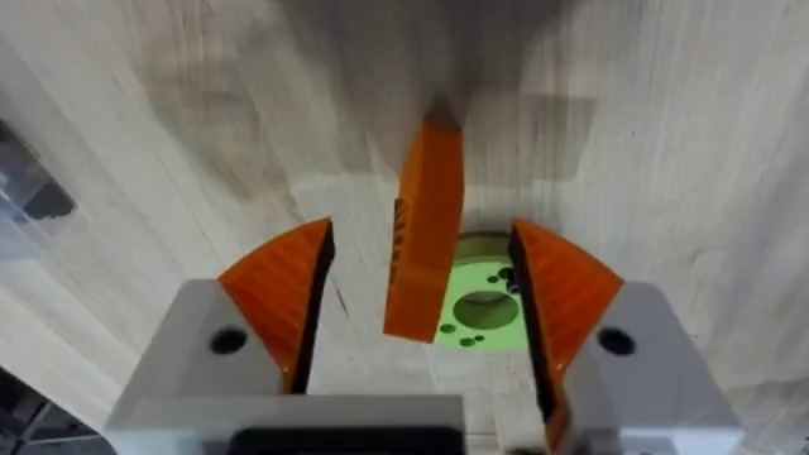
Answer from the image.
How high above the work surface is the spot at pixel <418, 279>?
about 75 millimeters
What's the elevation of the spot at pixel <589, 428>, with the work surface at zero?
about 151 millimeters
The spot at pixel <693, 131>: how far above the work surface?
about 0 millimeters
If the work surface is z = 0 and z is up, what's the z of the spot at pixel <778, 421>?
about 0 millimeters
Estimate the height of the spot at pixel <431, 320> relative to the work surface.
about 85 millimeters
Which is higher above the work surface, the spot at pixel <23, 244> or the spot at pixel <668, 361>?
the spot at pixel <668, 361>
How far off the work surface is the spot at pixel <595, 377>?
about 140 millimeters
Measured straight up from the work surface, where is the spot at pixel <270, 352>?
about 136 millimeters
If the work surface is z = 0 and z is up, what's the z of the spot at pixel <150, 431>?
about 155 millimeters
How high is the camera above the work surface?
about 185 millimeters
